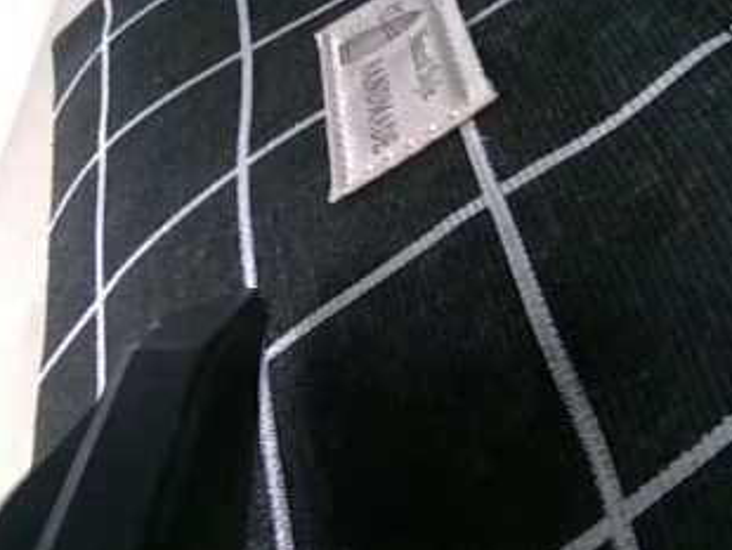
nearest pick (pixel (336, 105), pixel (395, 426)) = pixel (395, 426)
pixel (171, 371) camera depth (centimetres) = 8.6
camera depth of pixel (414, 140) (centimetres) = 12.1
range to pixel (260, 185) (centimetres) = 13.8
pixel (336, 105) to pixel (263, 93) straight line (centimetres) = 1.9
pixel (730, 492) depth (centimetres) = 7.7
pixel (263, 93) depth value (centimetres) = 15.1
